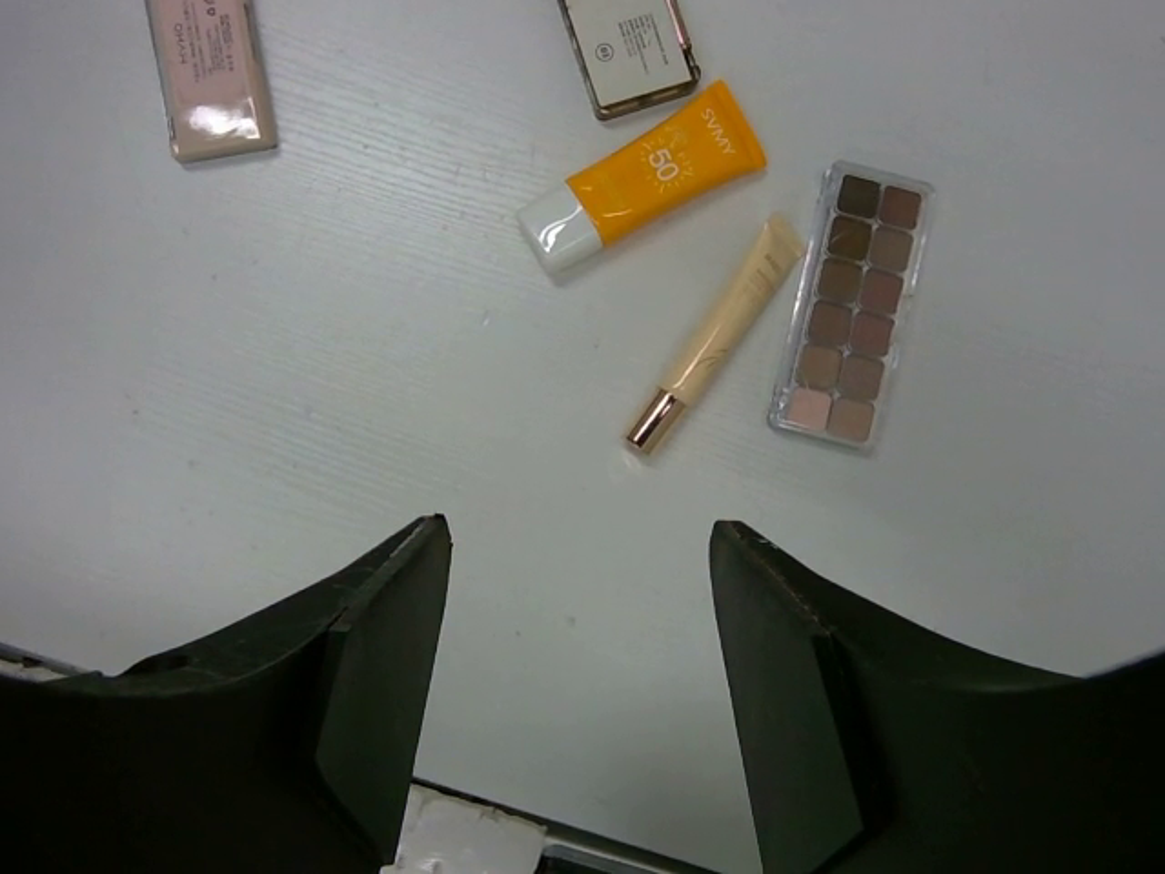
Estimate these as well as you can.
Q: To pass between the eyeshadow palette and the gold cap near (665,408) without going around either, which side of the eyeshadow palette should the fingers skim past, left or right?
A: left
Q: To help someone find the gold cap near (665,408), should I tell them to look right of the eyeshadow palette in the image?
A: no
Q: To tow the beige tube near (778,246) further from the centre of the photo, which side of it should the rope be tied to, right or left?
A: right
